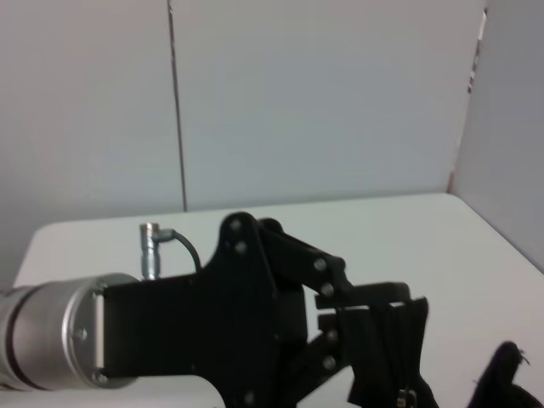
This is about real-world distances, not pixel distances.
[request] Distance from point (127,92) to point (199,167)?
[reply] 13 centimetres
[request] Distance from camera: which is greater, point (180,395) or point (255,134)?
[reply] Point (255,134)
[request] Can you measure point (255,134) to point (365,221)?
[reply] 19 centimetres
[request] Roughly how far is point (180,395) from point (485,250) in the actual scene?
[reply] 41 centimetres
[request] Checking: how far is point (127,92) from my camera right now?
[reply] 62 centimetres
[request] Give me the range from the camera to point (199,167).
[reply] 68 centimetres
